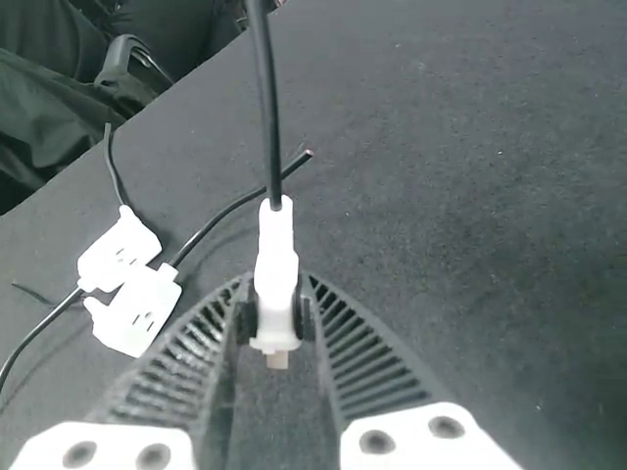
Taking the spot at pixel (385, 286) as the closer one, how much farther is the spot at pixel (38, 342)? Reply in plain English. It's 10.5 cm farther away.
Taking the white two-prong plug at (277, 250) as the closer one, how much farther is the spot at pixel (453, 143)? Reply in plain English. It's 10.9 cm farther away.
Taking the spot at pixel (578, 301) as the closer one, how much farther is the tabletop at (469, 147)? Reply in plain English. It's 5.3 cm farther away.
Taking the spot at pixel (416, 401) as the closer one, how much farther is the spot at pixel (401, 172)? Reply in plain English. It's 15.5 cm farther away.
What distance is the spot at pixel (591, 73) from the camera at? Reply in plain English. Looks like 21.4 cm.
